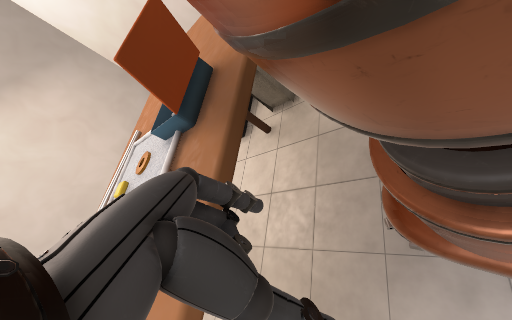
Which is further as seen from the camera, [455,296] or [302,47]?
[455,296]

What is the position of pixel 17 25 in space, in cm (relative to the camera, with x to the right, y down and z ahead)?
(-280.8, -158.3, 280.0)

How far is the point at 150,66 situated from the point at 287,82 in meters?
0.339

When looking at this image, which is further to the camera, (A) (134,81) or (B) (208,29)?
(A) (134,81)

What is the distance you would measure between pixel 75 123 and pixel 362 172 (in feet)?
11.158

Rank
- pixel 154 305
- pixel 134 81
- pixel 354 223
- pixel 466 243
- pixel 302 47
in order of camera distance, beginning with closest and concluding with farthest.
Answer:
pixel 302 47 < pixel 154 305 < pixel 466 243 < pixel 354 223 < pixel 134 81

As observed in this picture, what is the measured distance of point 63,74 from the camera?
9.891ft

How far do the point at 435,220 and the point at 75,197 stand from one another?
347.5cm

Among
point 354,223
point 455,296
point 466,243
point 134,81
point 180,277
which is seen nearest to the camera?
point 180,277

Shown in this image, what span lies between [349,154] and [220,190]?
108.6 cm

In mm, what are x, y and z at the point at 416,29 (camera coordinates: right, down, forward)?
(63, -51, 94)

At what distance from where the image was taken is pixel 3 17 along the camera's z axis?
272.7 cm

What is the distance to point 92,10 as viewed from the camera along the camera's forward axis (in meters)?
2.175

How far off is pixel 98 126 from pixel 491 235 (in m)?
3.768

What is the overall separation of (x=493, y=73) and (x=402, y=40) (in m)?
0.045

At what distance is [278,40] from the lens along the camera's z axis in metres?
0.128

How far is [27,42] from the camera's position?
9.288 ft

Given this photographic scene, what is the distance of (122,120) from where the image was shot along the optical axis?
3392 mm

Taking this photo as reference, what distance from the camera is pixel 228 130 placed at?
414 mm

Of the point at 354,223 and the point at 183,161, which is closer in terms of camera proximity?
the point at 183,161

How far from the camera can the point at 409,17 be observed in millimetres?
87

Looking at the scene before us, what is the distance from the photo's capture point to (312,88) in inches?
6.83

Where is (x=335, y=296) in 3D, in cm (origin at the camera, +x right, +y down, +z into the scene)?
(30.3, 51.9, 90.5)
